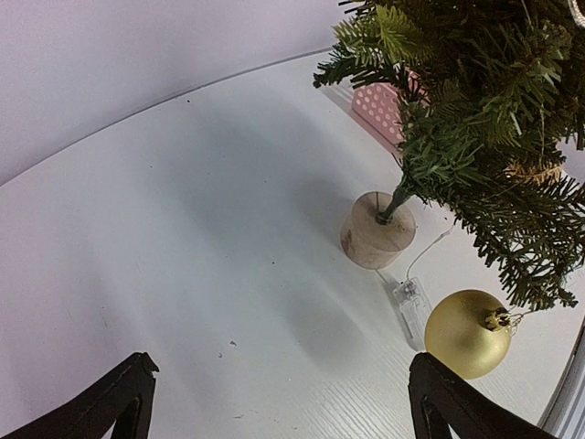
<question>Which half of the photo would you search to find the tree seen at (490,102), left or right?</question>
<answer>right</answer>
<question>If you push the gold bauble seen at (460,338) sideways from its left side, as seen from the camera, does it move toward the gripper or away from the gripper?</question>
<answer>away from the gripper</answer>
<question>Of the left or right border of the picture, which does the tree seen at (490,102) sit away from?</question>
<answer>left</answer>
